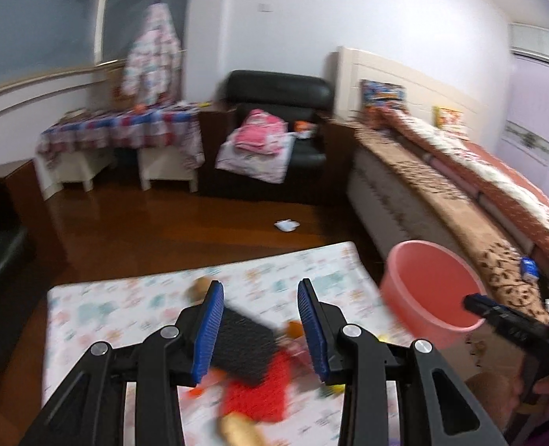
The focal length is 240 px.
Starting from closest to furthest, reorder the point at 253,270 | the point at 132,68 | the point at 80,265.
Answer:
the point at 253,270
the point at 80,265
the point at 132,68

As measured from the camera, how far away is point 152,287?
0.30 metres

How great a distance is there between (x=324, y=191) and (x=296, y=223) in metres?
0.29

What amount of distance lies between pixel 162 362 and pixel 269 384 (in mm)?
205

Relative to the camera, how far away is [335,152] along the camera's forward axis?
1.32 m

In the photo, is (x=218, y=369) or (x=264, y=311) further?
(x=264, y=311)

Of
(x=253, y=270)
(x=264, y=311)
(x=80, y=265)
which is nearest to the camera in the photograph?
(x=264, y=311)

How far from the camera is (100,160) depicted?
4.946 ft

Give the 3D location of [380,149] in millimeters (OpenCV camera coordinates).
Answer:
(549, -377, 1128)

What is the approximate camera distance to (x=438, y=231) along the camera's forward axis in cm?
66.6

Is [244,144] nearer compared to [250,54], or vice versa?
[244,144]

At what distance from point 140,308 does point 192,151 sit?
3.807 ft

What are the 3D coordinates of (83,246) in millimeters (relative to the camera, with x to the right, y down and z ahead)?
(-1009, 124, 991)

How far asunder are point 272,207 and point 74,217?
1297 millimetres

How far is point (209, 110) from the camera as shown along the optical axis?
3.990 feet

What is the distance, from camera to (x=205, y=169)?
53.73 inches

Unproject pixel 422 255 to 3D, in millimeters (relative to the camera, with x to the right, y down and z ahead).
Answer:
(307, 66, 433)

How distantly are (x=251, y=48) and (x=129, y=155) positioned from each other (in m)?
1.32

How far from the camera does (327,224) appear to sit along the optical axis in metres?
1.36

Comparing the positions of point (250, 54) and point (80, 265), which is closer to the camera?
point (80, 265)

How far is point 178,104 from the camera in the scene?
1.35 m

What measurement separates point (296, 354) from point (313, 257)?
0.19m

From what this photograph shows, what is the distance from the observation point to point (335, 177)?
55.22 inches
